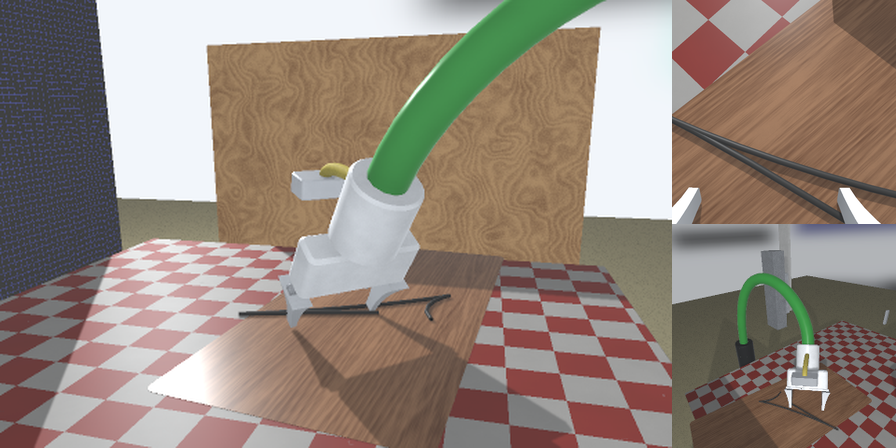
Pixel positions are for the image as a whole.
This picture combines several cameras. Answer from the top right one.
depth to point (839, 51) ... 15.0 cm
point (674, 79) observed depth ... 14.0 cm
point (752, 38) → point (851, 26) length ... 8.5 cm
